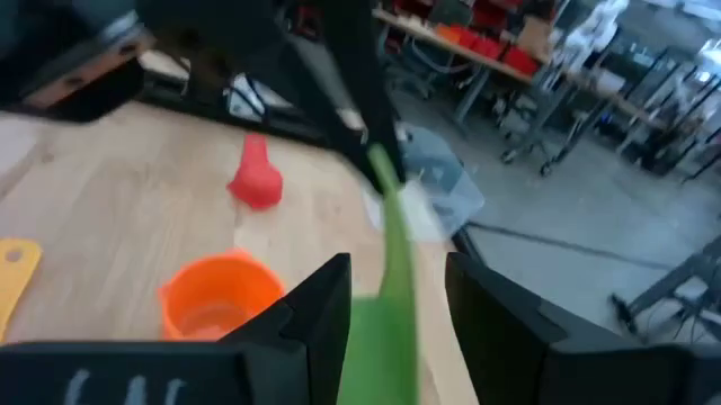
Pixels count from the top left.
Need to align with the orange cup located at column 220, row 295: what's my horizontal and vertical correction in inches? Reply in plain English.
4.8 inches to the left and 4.4 inches down, roughly.
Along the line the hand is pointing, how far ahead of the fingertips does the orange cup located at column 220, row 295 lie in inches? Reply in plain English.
5.8 inches.
